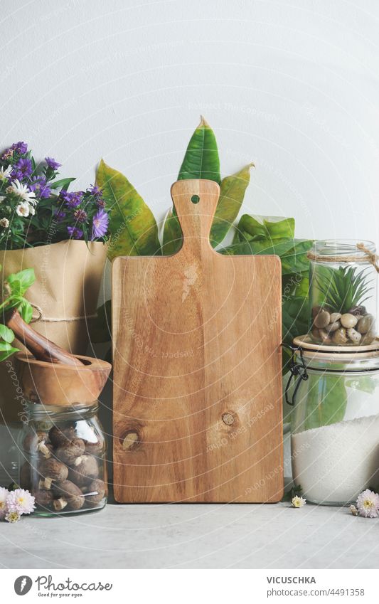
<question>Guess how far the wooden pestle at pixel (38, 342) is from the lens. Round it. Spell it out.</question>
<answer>One hundred twenty-one centimetres.</answer>
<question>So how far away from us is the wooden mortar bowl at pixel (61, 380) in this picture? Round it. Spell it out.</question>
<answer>One hundred nineteen centimetres.</answer>
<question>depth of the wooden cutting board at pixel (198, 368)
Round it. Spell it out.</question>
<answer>One hundred twenty-six centimetres.</answer>
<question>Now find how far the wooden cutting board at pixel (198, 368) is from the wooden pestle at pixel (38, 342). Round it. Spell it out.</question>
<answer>Twenty centimetres.</answer>
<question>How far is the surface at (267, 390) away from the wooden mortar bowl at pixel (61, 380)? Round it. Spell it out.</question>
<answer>Twenty-six centimetres.</answer>
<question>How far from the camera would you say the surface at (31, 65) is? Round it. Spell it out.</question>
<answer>One hundred thirty-six centimetres.</answer>
